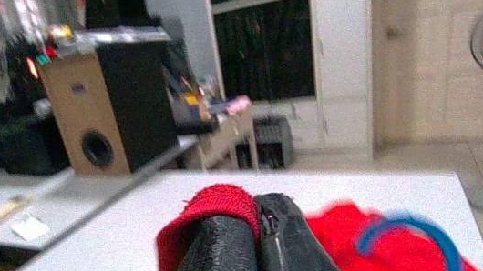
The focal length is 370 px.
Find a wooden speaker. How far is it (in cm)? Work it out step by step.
Position in the image: (107, 95)
Opposite edges: (97, 47), (137, 168)
Size in the image = sqrt((137 - 97)^2 + (168 - 47)^2) = 127 px
True size: about 32.5 cm
Depth = focal length * true size / size in the image = 370 * 32.5 / 127 = 94.7 cm
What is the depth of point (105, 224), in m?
0.782
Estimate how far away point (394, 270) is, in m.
0.451
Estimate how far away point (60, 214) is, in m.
0.860
